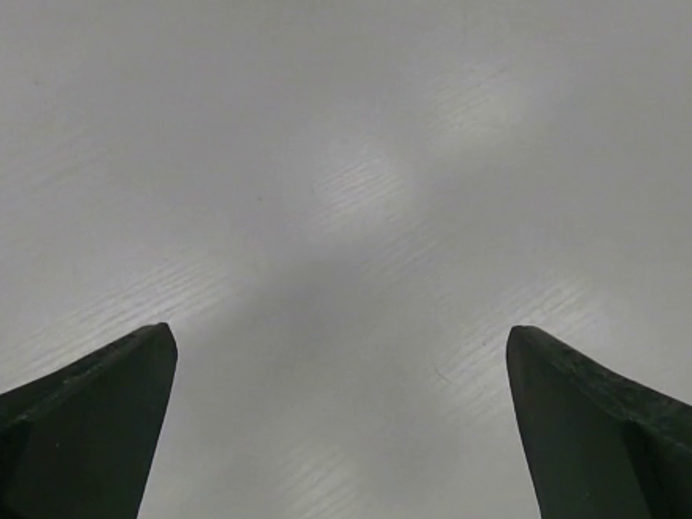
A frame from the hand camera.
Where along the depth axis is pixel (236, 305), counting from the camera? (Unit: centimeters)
Close to 31.2 centimeters.
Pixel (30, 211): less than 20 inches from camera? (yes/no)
Yes.
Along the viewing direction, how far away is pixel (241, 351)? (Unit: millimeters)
310 millimeters from the camera.
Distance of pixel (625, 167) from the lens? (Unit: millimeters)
364 millimeters.
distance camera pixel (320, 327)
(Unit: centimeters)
The camera is 31.9 centimeters from pixel (320, 327).
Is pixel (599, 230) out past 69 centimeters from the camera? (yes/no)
No.
